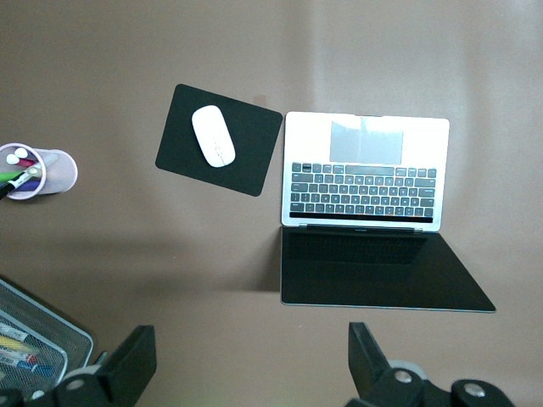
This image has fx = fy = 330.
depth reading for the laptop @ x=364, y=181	61.4 cm.
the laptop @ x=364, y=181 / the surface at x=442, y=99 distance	20.9 cm.
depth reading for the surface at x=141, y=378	13.5 cm.
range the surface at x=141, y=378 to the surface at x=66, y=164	59.0 cm.
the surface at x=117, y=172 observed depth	62.1 cm.
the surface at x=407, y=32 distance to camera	59.3 cm.
